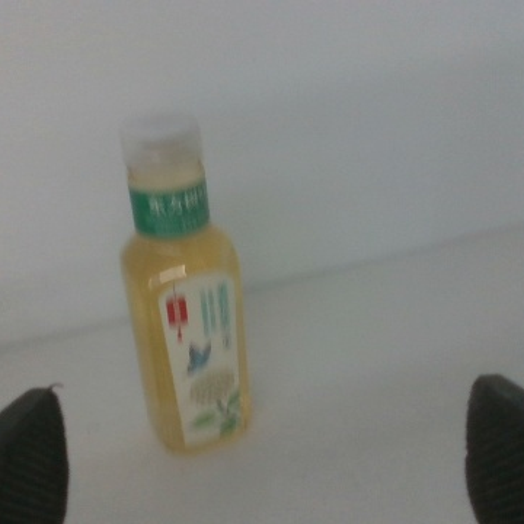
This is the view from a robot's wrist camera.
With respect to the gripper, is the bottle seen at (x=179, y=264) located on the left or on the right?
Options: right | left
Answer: left
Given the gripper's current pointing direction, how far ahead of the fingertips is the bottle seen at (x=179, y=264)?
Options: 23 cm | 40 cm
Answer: 23 cm
